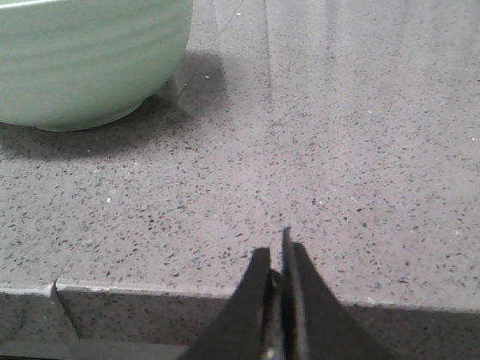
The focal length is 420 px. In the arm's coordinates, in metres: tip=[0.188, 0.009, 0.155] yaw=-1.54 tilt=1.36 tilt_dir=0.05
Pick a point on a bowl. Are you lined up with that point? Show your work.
Bowl: at (85, 43)
Where the gripper would land if it went straight down: below the picture
Gap right in the picture ≈ -0.102 m
Gap up in the picture ≈ 0.144 m
Picture right, in the arm's axes = (cos(yaw), sin(yaw)) = (cos(-1.54), sin(-1.54)) = (0.031, -1.000)
Picture up, in the arm's axes = (-sin(yaw), cos(yaw)) = (1.000, 0.031)
Move = gap right × picture right + gap up × picture up = -0.102 × (0.031, -1.000) + 0.144 × (1.000, 0.031) = (0.141, 0.106) m
New position = tip + move = (0.188, 0.009) + (0.141, 0.106) = (0.329, 0.115) m
Distance to move = √(0.141² + 0.106²) = 0.176 m
Lined up (within 0.02 m)? 0.176 ≥ 0.02, so no
